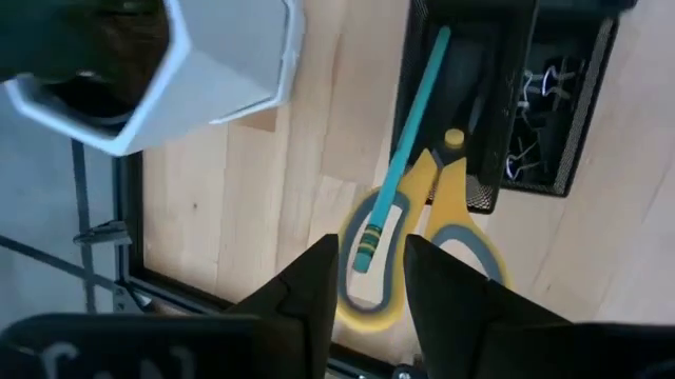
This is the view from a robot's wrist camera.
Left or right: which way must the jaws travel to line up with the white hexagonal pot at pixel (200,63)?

Left.

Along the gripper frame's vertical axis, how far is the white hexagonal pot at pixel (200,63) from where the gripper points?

Up by 5.8 cm.

